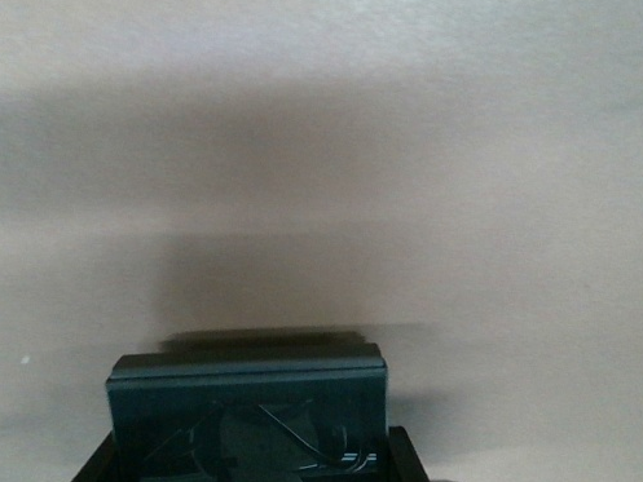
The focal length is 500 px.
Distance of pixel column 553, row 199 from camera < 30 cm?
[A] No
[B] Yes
B
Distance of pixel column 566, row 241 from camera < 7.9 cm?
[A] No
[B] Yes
A
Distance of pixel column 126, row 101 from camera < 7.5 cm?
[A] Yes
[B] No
B
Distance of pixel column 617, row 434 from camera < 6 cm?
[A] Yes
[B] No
B
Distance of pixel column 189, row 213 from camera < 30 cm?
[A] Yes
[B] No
A
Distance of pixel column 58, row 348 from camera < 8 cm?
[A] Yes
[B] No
B
